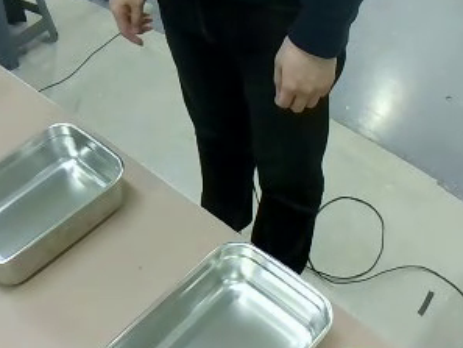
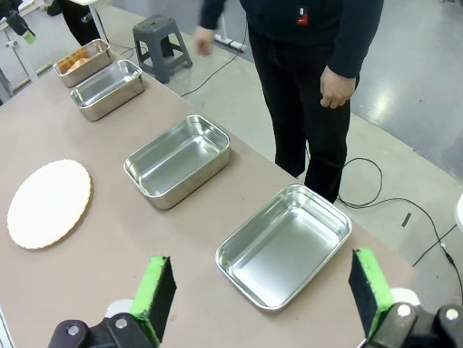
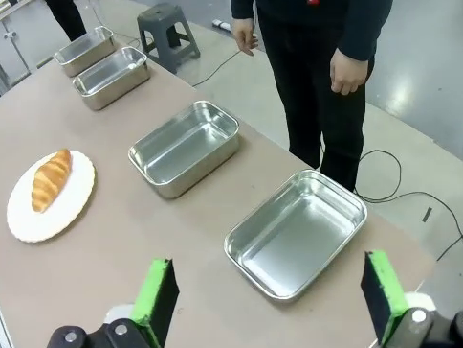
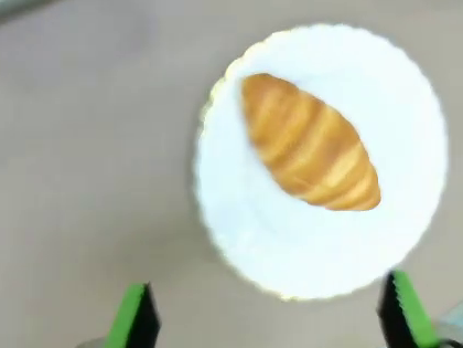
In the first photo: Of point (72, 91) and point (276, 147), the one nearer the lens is point (276, 147).
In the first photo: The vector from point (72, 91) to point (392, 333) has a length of 152 centimeters.
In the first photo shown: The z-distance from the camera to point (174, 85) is 220 centimeters.
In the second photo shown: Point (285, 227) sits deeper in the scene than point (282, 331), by 10 centimeters.
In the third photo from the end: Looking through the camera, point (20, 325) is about 47 centimeters away.
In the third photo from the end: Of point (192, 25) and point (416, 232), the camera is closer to point (416, 232).
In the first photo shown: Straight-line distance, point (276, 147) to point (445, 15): 185 centimeters.
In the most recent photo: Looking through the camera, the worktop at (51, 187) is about 28 centimeters away.
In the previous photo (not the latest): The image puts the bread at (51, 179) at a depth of 62 centimeters.
